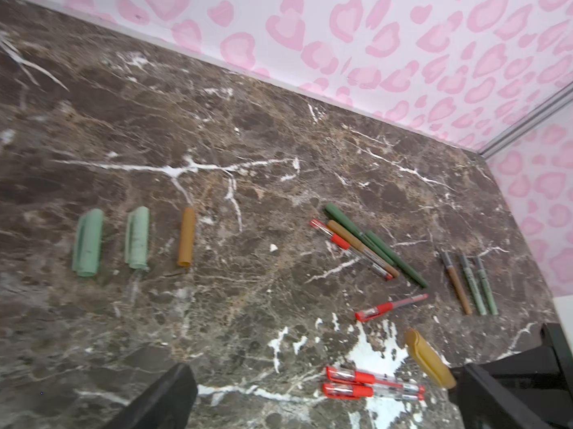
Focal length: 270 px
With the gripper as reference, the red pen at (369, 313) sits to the right.
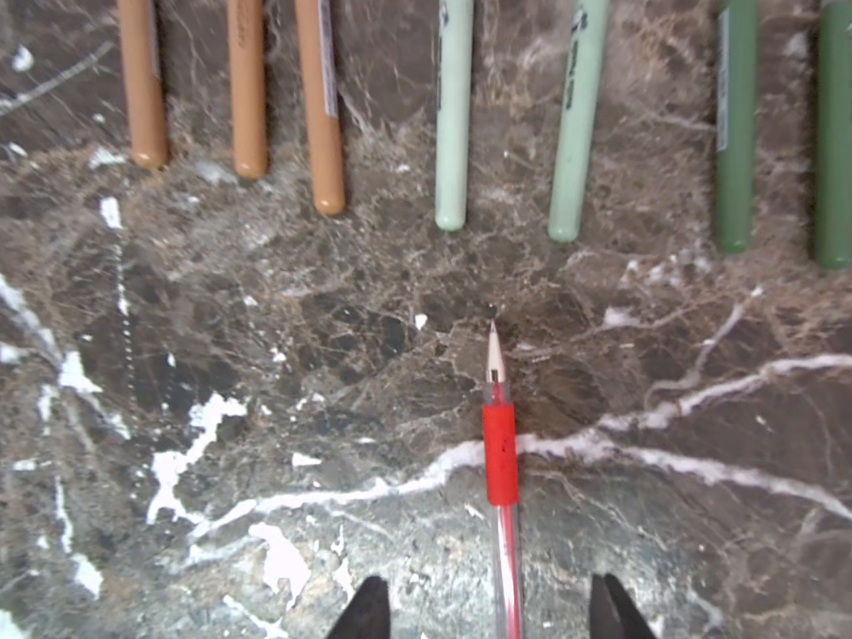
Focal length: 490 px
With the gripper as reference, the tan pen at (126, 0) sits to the left.
